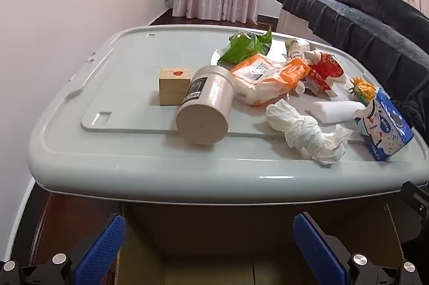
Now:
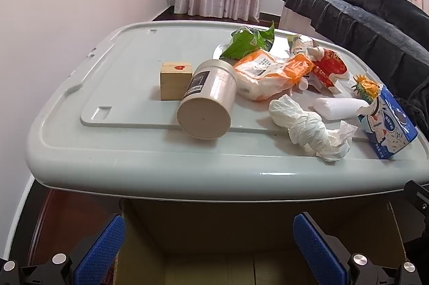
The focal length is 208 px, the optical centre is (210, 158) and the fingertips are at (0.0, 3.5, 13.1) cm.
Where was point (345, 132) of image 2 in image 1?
[340, 136]
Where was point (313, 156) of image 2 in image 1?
[309, 160]
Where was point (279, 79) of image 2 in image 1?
[275, 84]
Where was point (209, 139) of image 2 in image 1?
[208, 144]
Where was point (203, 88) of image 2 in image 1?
[201, 95]
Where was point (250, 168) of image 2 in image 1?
[248, 172]
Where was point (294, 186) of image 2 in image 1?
[291, 189]
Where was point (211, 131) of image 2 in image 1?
[209, 136]
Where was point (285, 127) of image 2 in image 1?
[281, 131]
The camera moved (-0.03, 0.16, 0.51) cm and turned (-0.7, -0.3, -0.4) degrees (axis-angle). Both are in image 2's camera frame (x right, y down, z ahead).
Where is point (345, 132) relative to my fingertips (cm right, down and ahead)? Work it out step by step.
In image 1: (340, 136)
Lens distortion: too large to triangulate
Depth by eye ≈ 15.9 cm
Right of the camera ≈ 12.2 cm
Down from the camera ≈ -2.4 cm
From the fingertips = (right, down, depth) − fingertips = (12.2, -2.4, 15.9) − (0.0, 3.5, 13.1) = (12.2, -5.9, 2.8) cm
Is that point where the fingertips would close? no
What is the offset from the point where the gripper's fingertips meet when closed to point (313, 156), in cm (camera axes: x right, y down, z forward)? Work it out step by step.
In image 1: (309, 160)
Lens distortion: too large to triangulate
Depth by eye ≈ 19.4 cm
Right of the camera ≈ 10.5 cm
Down from the camera ≈ -0.2 cm
From the fingertips = (right, down, depth) − fingertips = (10.5, -0.2, 19.4) − (0.0, 3.5, 13.1) = (10.5, -3.7, 6.3) cm
Is that point where the fingertips would close? no
